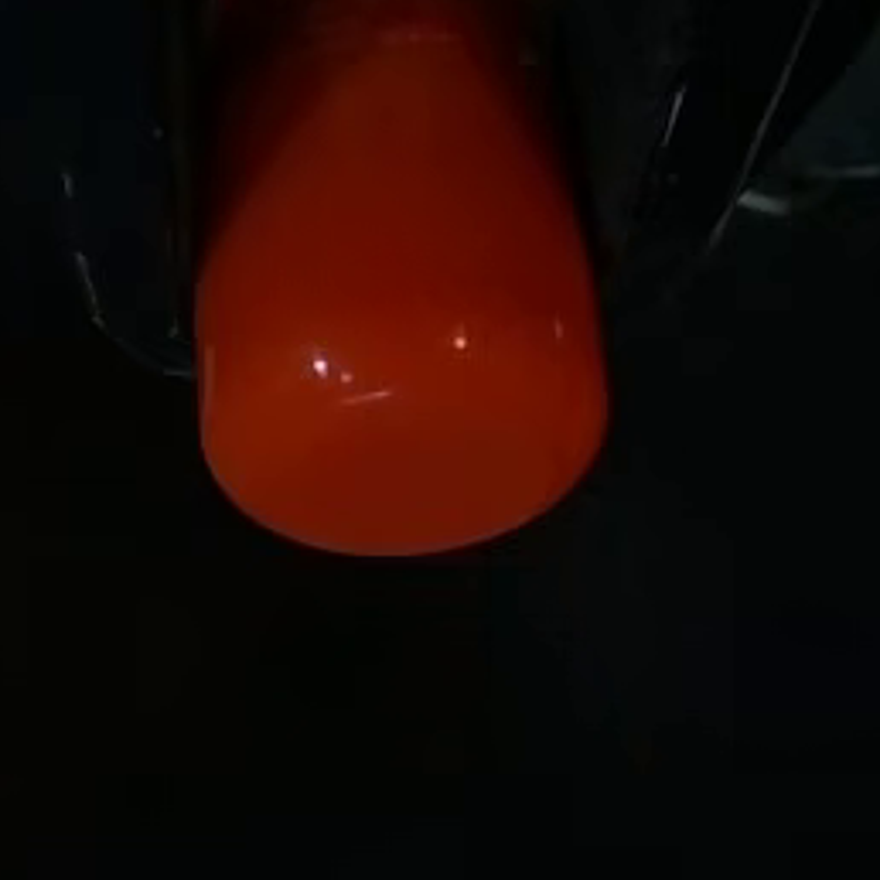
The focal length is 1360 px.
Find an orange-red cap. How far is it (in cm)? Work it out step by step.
Pixel: (393, 315)
Opposite edges: (212, 203), (563, 182)
Span in the image = sqrt((563 - 212)^2 + (203 - 182)^2) = 352 px
Actual span ≈ 2.0 cm
Depth = focal length * actual span / span in the image = 1360 * 2.0 / 352 = 7.7 cm
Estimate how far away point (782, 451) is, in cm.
60.6
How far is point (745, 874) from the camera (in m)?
0.62
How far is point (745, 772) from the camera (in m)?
0.62
